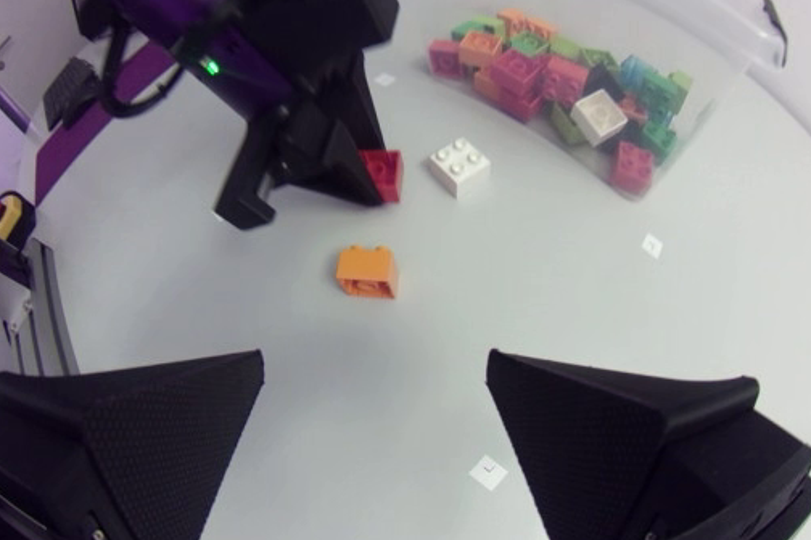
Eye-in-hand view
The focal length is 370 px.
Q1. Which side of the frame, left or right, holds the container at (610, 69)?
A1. right

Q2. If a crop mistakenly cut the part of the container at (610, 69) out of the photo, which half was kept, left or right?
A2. left

